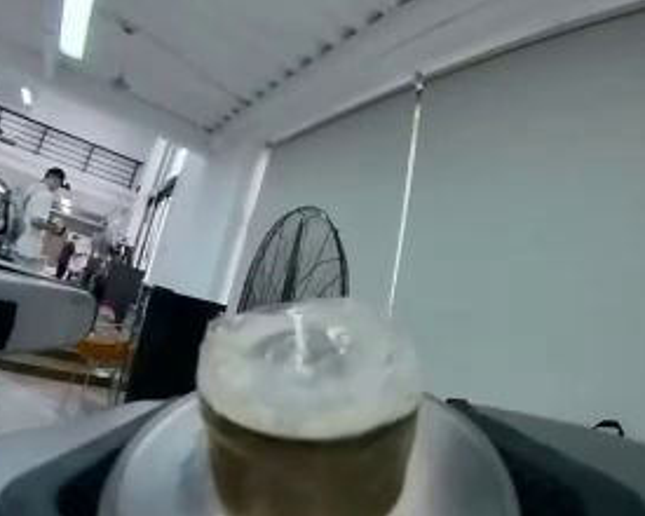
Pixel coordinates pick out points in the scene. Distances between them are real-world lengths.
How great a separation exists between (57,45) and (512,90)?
10.629 feet

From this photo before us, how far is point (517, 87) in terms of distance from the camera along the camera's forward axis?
1361mm

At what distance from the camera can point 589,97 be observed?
1.101 metres

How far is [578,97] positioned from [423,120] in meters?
0.795

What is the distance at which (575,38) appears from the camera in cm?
116.7

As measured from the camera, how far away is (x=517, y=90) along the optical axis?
135.8 cm

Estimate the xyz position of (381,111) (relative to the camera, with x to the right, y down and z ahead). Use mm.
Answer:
(363, -898, 2035)

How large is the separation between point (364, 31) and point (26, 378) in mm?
3434

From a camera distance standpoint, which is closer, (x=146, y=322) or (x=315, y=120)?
(x=146, y=322)

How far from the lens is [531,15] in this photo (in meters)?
1.239

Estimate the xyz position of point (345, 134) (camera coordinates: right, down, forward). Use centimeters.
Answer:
(15.6, -81.3, 223.6)

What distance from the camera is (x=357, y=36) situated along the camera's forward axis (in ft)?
6.384

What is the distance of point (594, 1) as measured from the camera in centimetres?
103.5

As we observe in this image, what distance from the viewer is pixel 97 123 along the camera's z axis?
5.958m

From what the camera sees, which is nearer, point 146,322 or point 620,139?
point 620,139

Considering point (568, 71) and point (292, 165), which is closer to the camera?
point (568, 71)

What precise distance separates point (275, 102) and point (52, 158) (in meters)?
5.952

